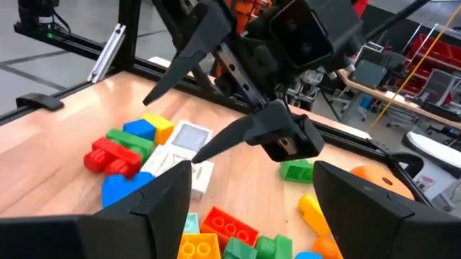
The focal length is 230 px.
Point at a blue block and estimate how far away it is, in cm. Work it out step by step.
Location: (138, 128)
Edges: (126, 123), (154, 132)
Apparent size = sqrt((154 - 126)^2 + (132 - 123)^2) = 29 px
Real size: about 4.5 cm
Depth = focal length * real size / apparent size = 230 * 4.5 / 29 = 35.7 cm
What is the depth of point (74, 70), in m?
2.157
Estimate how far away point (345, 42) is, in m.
0.154
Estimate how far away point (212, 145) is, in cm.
15.8
